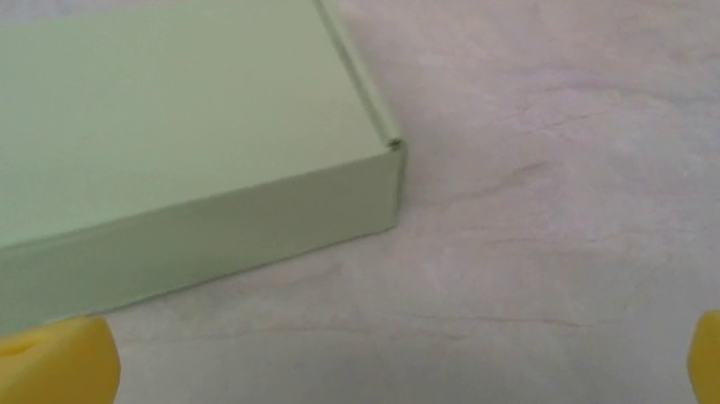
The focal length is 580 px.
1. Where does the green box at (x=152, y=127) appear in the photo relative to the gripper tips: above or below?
above
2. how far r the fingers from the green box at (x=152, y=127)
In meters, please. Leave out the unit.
0.123
